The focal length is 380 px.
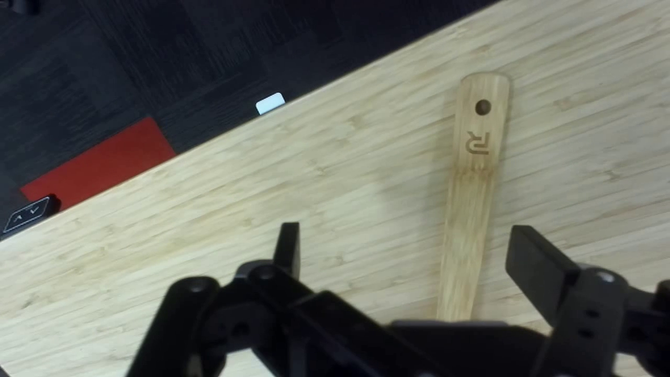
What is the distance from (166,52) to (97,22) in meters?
0.19

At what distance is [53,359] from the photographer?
0.36 m

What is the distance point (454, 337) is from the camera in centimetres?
9.1

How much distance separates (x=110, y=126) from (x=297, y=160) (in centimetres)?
113.5

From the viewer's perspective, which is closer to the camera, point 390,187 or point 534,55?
point 534,55

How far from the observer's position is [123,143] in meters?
1.17

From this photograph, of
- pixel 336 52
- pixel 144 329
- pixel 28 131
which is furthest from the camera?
pixel 28 131

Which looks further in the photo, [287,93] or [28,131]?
[28,131]

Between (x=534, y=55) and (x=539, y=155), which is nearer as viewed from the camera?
(x=534, y=55)

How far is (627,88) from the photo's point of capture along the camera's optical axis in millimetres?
195

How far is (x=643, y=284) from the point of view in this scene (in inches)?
9.26

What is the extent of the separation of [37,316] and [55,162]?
3.678ft

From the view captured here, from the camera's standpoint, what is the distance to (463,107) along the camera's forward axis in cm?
20.1

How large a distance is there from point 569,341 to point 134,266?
295 millimetres

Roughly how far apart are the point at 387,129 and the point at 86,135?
124.7 cm

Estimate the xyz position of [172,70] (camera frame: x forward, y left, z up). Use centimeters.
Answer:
(104.6, 44.3, 32.7)

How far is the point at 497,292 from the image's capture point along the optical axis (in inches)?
10.07

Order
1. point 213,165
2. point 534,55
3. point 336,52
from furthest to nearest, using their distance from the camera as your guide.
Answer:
point 336,52 > point 213,165 > point 534,55

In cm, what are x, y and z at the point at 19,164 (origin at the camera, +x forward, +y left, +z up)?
(125.4, 103.1, 8.6)

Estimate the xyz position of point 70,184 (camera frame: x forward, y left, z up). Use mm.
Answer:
(1264, 870, 21)

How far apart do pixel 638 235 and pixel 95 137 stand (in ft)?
4.37

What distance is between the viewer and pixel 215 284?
0.11m

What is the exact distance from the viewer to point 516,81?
202 millimetres
